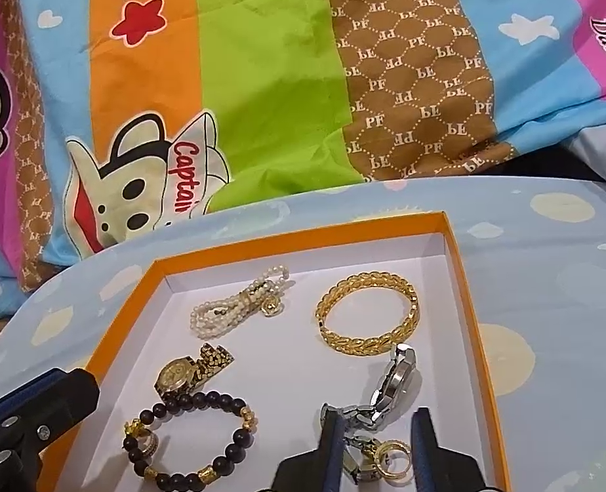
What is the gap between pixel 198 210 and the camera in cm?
39.9

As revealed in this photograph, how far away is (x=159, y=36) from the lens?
1.348 feet

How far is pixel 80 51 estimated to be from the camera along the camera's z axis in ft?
1.321

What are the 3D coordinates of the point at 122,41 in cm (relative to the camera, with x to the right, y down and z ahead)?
(-22.0, -25.0, 40.6)

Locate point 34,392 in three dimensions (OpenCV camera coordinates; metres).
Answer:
(-0.104, 0.047, 0.121)

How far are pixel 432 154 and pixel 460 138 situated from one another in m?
0.031

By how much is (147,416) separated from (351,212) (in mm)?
216

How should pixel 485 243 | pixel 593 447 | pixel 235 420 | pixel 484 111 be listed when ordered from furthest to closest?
pixel 484 111, pixel 485 243, pixel 235 420, pixel 593 447

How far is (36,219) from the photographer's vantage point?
0.474m

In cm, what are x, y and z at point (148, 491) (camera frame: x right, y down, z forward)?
(-8.0, 11.1, 15.9)

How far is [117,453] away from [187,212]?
269mm

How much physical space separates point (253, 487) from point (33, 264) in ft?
1.522

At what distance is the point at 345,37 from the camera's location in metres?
0.396

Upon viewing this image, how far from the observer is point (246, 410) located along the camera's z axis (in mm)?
181

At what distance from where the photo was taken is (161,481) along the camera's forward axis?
156 mm

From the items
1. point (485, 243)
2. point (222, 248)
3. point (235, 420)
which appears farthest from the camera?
point (222, 248)

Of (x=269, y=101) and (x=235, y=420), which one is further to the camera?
(x=269, y=101)

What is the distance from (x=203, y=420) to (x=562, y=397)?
17.2 cm

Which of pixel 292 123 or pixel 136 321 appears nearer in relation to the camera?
pixel 136 321

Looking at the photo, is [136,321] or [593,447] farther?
[136,321]

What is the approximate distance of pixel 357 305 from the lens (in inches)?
9.00

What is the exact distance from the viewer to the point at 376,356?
0.193 m

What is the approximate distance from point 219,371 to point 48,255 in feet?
1.219
